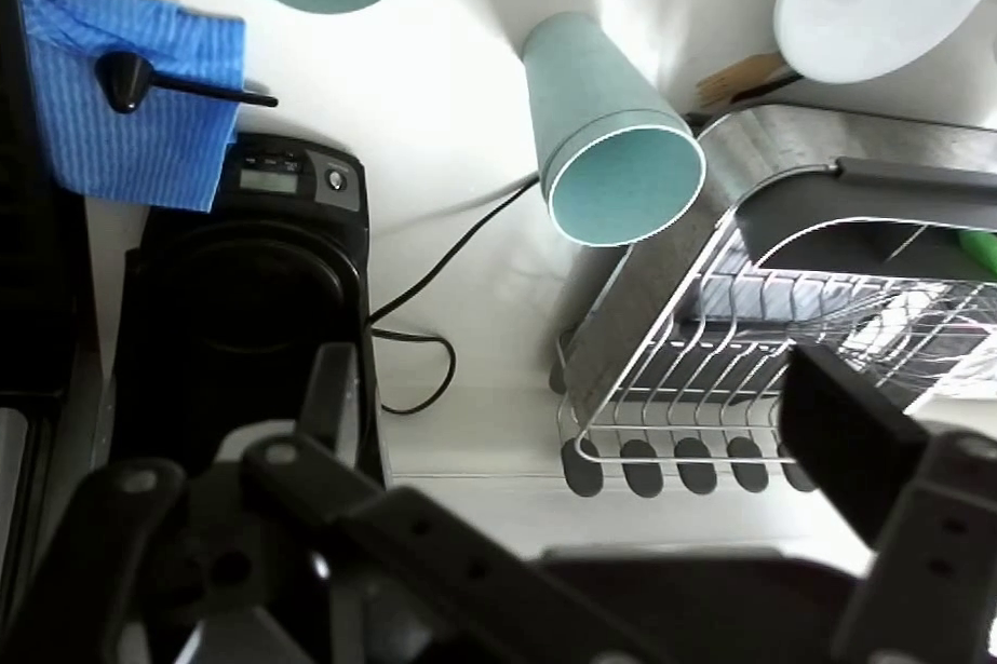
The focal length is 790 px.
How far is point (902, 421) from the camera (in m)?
0.127
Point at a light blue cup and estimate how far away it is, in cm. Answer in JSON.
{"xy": [619, 179], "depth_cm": 47.1}
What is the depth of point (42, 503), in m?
0.545
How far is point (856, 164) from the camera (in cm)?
47.9
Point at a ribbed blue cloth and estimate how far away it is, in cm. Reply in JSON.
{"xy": [139, 158], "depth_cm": 51.9}
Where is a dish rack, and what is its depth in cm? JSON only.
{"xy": [917, 330], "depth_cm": 69.8}
